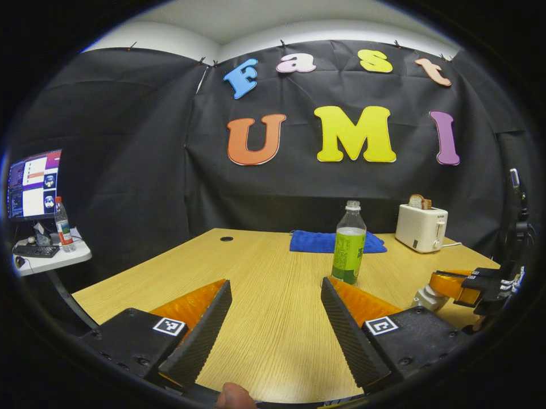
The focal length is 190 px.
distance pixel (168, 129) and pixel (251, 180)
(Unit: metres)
0.56 metres
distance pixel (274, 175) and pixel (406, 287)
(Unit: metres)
0.66 metres
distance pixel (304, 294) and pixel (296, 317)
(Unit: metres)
0.07 metres
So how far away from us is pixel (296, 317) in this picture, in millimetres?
Looks like 237 millimetres.
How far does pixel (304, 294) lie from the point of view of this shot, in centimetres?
31 centimetres, roughly.
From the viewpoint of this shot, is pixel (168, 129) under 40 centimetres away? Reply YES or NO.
NO
